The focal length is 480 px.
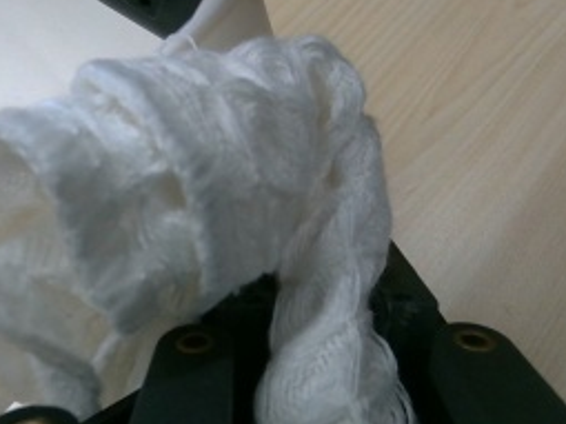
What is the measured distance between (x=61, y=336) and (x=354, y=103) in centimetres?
6.2

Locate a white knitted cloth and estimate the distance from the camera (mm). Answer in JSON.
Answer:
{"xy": [163, 198], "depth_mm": 69}

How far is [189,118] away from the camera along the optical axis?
0.067 metres

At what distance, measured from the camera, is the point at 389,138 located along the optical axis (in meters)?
0.249

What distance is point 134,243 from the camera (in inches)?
2.74

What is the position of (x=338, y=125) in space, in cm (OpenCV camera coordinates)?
(0.9, -1.4, 8.1)

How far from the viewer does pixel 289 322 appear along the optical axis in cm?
7.4

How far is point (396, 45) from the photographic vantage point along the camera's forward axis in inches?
11.25

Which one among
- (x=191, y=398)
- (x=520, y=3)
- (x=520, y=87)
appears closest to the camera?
(x=191, y=398)

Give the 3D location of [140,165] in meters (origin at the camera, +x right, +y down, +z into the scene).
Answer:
(-0.020, -0.006, 0.067)

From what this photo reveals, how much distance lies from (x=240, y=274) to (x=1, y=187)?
0.039m

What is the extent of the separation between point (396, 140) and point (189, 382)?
205 mm

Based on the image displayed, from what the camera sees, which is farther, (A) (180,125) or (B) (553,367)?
(B) (553,367)

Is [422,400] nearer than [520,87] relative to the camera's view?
Yes

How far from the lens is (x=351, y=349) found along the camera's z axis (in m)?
0.068

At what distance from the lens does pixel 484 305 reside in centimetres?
19.1

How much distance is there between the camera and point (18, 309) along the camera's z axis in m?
0.074
